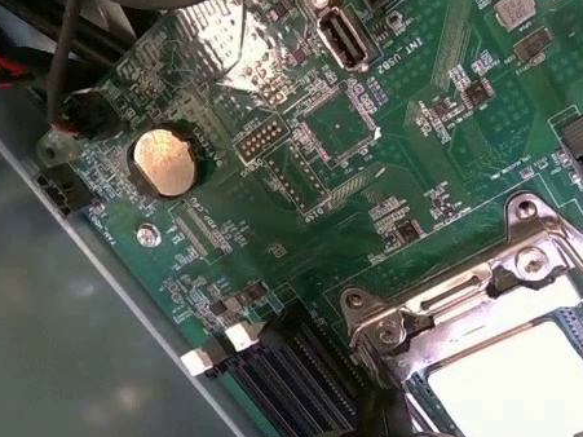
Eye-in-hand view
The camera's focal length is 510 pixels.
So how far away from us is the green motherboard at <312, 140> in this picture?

roughly 14 centimeters

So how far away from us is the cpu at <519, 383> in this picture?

roughly 14 centimeters

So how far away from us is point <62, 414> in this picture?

roughly 14 centimeters

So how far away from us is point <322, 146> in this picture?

roughly 14 centimeters

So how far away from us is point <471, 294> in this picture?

roughly 13 centimeters

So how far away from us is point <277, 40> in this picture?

roughly 14 centimeters

